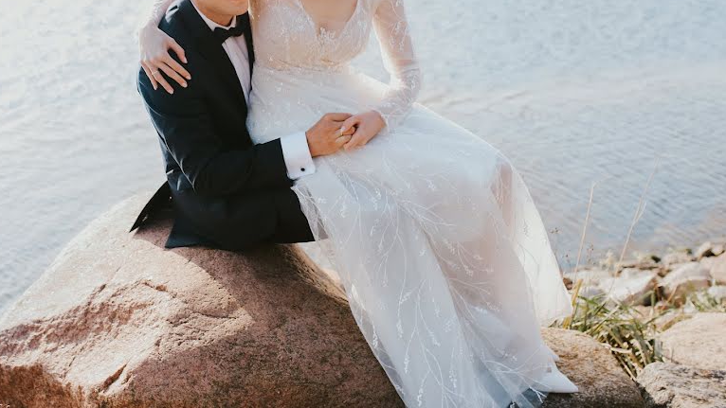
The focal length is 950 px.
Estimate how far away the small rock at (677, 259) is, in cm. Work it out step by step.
Opposite edges: (663, 265), (691, 255)
Physical span ≈ 21.9 cm
Span in the image = √((691 - 663)² + (265 - 255)²) = 30 px
Depth = focal length · physical span / span in the image = 950 · 21.9 / 30 = 693.5 cm
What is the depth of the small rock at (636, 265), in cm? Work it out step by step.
Opposite edges: (615, 268), (659, 262)
Physical span ≈ 31.5 cm
Span in the image = √((659 - 615)² + (268 - 262)²) = 44 px
Depth = focal length · physical span / span in the image = 950 · 31.5 / 44 = 680.1 cm
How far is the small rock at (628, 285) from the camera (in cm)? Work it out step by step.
Opposite edges: (599, 284), (656, 287)
Physical span ≈ 38.5 cm
Span in the image = √((656 - 599)² + (287 - 284)²) = 57 px
Depth = focal length · physical span / span in the image = 950 · 38.5 / 57 = 641.7 cm
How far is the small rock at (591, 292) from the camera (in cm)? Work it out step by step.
Opposite edges: (578, 293), (604, 293)
Physical span ≈ 17.0 cm
Span in the image = 604 - 578 = 26 px
Depth = focal length · physical span / span in the image = 950 · 17.0 / 26 = 621.2 cm
